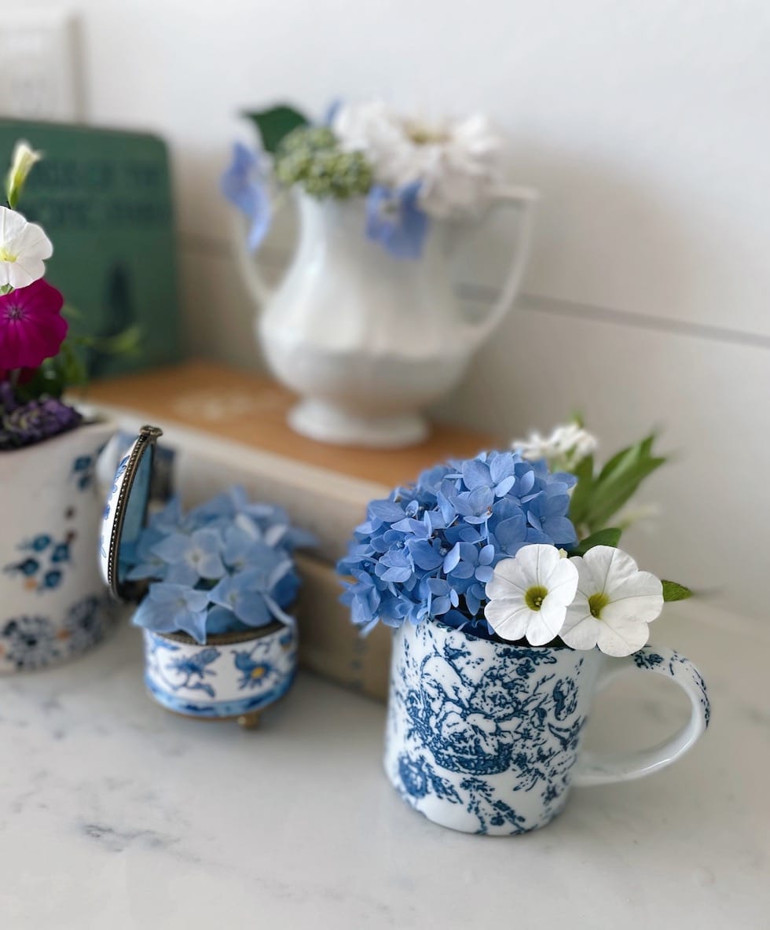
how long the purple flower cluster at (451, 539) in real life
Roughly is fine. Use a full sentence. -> The real-world length of the purple flower cluster at (451, 539) comes to approximately 9 centimeters.
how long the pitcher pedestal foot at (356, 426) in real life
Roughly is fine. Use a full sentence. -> The real-world length of the pitcher pedestal foot at (356, 426) comes to approximately 7 centimeters.
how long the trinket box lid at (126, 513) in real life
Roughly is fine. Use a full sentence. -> The real-world length of the trinket box lid at (126, 513) comes to approximately 7 centimeters.
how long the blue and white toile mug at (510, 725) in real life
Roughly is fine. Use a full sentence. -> The real-world length of the blue and white toile mug at (510, 725) comes to approximately 12 centimeters.
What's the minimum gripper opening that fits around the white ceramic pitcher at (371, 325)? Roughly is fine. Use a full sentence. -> For the white ceramic pitcher at (371, 325), the width is 15 centimeters.
